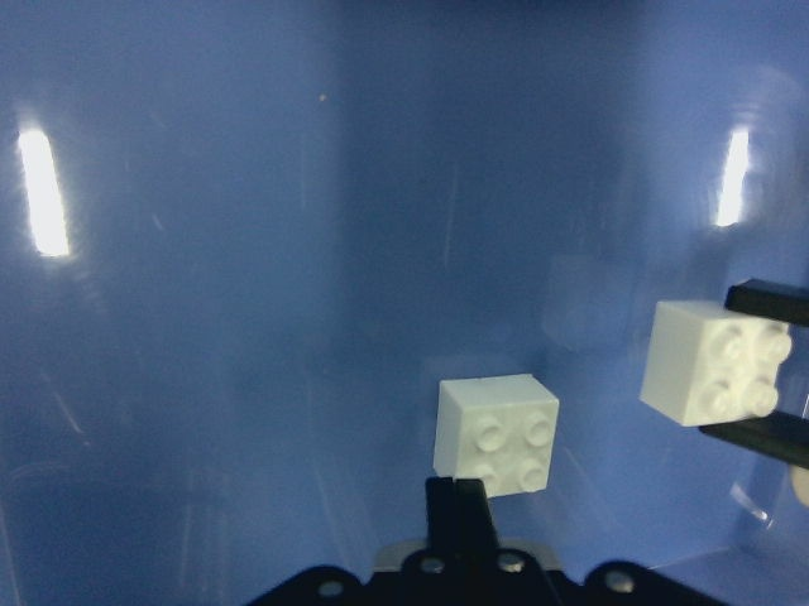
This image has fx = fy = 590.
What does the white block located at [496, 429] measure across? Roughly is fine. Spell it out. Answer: four centimetres
